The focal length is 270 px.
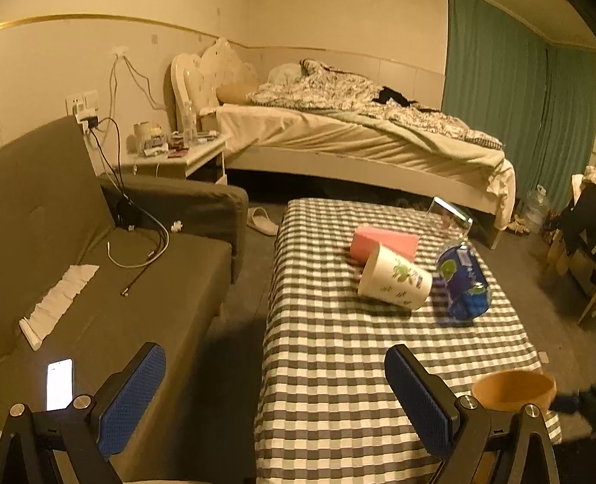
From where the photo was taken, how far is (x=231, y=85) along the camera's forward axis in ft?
5.078

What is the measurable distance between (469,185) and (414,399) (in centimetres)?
163.0

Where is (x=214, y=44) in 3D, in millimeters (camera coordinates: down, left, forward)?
(-1485, 566, 1511)

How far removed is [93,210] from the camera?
0.693 meters

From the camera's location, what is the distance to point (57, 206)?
1.794ft

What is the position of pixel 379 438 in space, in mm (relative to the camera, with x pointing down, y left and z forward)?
(176, -80, 187)

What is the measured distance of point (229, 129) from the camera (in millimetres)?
1365

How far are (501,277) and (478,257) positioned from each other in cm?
120.3

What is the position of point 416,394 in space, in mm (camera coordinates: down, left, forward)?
(53, -44, 78)

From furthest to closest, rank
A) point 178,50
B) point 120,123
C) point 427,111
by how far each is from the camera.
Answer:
point 427,111 → point 178,50 → point 120,123

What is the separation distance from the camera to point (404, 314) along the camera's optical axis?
0.322m

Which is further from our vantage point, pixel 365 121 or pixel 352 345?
pixel 365 121

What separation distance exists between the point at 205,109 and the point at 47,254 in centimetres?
116.6

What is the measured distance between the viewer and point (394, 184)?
1.407 meters

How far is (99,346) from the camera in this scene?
0.421m

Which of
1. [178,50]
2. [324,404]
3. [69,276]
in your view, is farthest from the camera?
[178,50]

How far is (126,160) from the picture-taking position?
94.9 centimetres

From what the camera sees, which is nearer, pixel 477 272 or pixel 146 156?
pixel 477 272

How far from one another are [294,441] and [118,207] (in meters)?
0.904

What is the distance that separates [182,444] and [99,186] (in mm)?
859

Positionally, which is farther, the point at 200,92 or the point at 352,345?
the point at 200,92

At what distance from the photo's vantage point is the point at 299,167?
1427 millimetres

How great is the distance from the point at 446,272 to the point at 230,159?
1339mm
